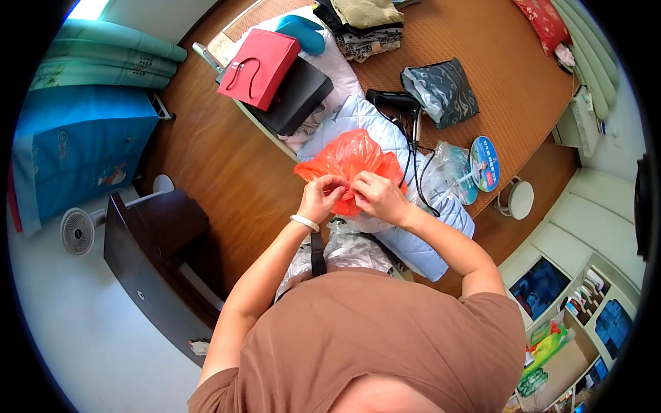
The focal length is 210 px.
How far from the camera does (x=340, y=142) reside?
560 millimetres

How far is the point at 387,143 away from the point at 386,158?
0.073 metres

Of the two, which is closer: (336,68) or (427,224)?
(427,224)

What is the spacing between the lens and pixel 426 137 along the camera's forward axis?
724 mm

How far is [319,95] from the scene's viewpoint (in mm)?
548

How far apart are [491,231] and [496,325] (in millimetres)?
1225

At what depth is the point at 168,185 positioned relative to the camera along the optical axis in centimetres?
136.0

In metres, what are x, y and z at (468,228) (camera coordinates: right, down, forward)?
(0.520, 0.079, 0.675)

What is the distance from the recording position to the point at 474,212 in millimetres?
781

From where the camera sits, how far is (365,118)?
2.013 feet

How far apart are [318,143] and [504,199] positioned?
4.199 ft

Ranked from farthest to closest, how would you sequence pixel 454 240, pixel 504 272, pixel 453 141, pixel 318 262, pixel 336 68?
pixel 504 272
pixel 453 141
pixel 336 68
pixel 318 262
pixel 454 240

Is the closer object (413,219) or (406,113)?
(413,219)

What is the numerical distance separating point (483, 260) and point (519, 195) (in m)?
1.136

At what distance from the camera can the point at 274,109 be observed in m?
0.533

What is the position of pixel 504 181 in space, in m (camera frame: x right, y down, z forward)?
(0.800, -0.122, 0.721)

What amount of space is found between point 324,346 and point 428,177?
58.2 centimetres

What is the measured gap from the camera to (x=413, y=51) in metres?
0.616

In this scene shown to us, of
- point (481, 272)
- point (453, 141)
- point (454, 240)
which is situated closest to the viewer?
point (481, 272)

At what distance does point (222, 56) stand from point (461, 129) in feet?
3.509

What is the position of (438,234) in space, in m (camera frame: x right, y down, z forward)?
(0.207, 0.051, 0.366)

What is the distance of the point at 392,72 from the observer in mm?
655

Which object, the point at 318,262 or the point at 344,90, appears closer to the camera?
the point at 318,262
